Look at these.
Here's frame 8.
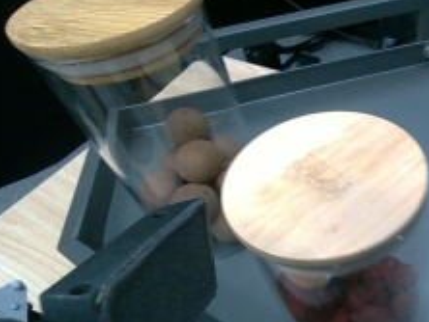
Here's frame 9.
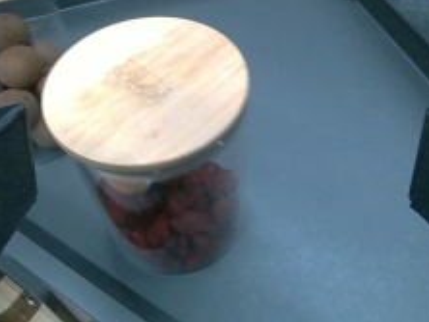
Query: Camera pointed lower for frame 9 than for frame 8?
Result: yes
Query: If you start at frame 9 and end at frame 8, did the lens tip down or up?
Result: up
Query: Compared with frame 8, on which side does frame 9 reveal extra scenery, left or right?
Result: right
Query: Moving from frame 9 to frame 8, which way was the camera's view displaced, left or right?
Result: left
